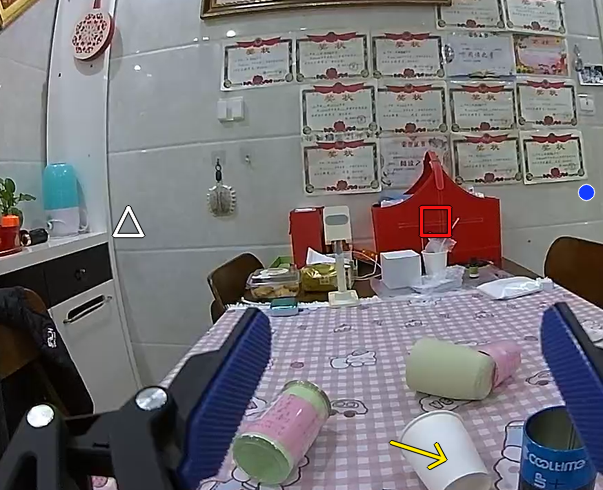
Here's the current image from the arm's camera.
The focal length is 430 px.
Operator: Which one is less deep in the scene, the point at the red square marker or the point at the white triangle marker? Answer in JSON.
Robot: {"answer": "point at the red square marker"}
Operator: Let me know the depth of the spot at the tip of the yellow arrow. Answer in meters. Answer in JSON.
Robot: {"answer_m": 0.34}
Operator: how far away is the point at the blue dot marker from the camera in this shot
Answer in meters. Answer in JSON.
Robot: {"answer_m": 1.40}
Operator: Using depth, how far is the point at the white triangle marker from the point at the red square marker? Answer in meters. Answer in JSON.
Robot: {"answer_m": 1.19}
